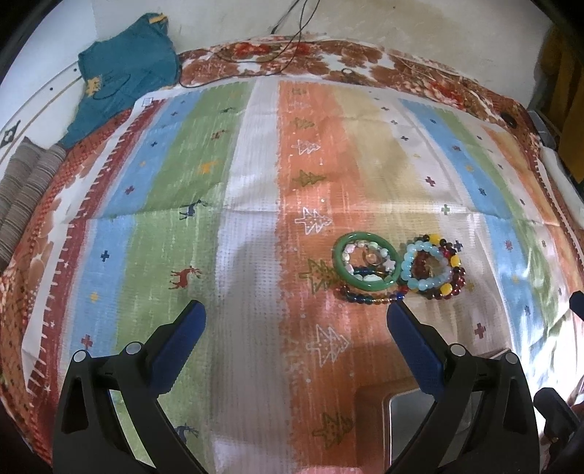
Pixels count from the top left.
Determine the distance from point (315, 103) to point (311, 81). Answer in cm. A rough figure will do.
about 14 cm
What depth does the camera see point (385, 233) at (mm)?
about 249 mm
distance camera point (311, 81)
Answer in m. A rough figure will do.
about 0.46 m
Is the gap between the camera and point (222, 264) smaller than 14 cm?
no
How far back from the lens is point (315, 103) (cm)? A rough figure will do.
about 39 cm
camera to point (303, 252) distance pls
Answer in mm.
about 232 mm
